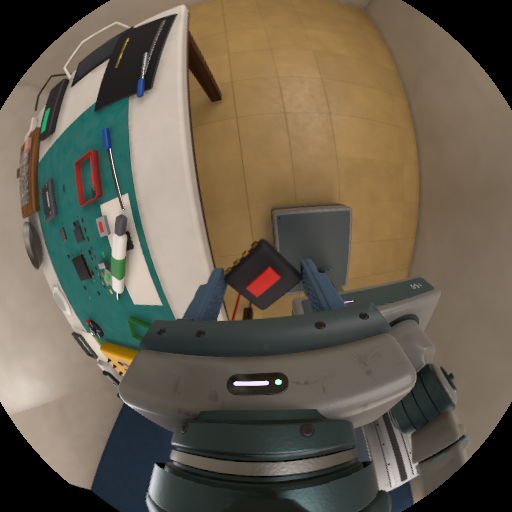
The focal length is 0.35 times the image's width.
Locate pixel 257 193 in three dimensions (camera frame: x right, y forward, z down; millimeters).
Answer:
(9, 1046, -384)

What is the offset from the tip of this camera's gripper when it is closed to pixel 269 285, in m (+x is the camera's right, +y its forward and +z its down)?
(0.005, -0.017, 0.009)

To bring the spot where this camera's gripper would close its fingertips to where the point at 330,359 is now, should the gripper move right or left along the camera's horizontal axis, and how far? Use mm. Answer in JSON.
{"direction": "right", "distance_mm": 19}

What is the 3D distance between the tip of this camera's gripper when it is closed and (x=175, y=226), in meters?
0.29

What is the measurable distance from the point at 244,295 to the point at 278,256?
0.153 ft

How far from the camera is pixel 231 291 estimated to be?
132.1 centimetres

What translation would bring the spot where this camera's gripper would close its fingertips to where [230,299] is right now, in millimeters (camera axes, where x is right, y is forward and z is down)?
(-206, 1188, 324)

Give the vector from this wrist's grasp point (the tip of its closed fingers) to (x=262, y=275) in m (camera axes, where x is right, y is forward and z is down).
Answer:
(-0.001, -0.021, 0.000)

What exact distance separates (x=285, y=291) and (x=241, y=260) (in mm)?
47

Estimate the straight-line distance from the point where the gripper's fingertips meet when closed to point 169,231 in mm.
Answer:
305

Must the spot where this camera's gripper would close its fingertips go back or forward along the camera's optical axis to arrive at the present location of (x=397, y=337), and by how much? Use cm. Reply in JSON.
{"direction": "forward", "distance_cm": 6.3}

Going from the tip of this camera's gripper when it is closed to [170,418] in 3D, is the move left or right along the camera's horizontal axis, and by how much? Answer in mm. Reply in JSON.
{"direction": "left", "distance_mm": 34}

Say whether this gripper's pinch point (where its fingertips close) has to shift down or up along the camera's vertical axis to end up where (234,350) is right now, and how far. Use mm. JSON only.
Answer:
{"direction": "down", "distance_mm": 19}

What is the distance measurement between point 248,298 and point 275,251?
0.05 metres

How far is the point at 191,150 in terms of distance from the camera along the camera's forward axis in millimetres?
335

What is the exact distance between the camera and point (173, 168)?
321 millimetres

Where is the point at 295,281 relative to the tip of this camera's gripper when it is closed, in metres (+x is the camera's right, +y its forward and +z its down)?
(0.027, -0.016, 0.006)

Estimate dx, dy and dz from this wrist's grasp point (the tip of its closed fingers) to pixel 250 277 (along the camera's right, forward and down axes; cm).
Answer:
(-1.1, -1.6, 0.2)

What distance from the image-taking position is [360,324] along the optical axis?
0.06m

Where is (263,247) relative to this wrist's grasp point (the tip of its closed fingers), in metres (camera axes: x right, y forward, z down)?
(0.000, -0.026, -0.022)
